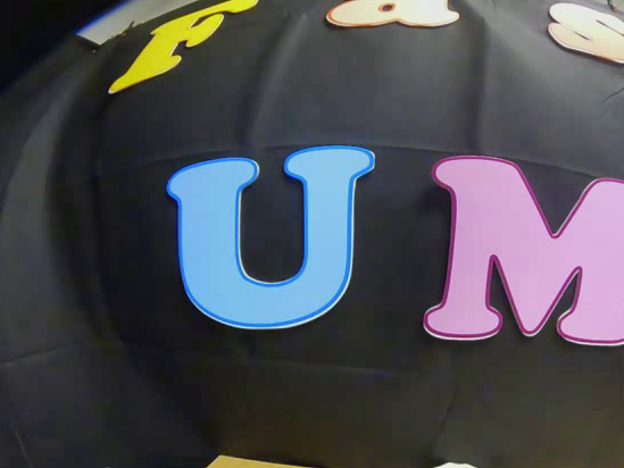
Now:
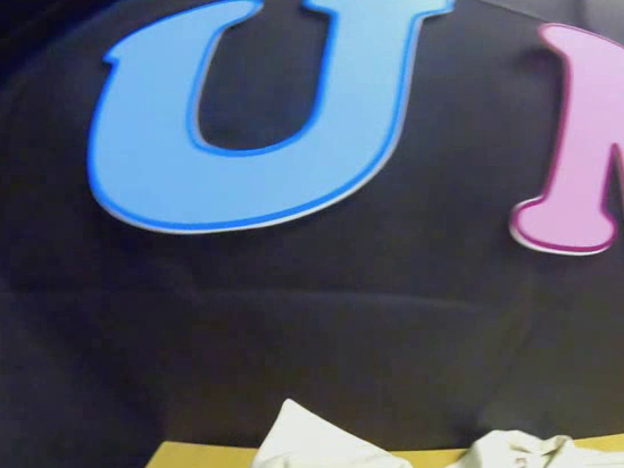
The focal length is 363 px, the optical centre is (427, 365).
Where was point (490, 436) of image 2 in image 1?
[443, 467]
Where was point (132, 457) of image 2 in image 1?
[195, 462]
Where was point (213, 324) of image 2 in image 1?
[257, 380]
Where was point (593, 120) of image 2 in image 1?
[475, 240]
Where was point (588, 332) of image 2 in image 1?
[499, 390]
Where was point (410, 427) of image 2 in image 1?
[386, 457]
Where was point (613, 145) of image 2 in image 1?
[491, 256]
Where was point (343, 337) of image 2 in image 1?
[333, 392]
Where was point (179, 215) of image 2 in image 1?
[237, 317]
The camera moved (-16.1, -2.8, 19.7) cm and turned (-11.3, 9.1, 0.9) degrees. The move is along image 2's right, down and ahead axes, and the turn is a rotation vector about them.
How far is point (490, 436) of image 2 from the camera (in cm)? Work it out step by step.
Same point in image 1: (443, 467)
Lens distortion: too large to triangulate
Depth ~ 47.5 cm
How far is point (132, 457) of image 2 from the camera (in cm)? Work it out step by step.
Same point in image 1: (195, 462)
Lens distortion: too large to triangulate
Depth ~ 40.0 cm
